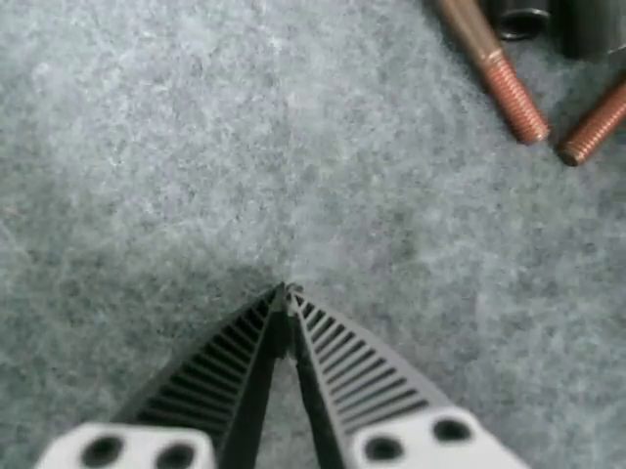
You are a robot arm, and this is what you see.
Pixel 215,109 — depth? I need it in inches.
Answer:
5.4
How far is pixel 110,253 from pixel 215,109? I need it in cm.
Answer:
5.5
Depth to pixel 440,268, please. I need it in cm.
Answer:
13.4
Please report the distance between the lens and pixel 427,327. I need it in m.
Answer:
0.133
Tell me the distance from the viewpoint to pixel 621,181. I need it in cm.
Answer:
13.6
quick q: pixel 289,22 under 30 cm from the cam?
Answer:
yes
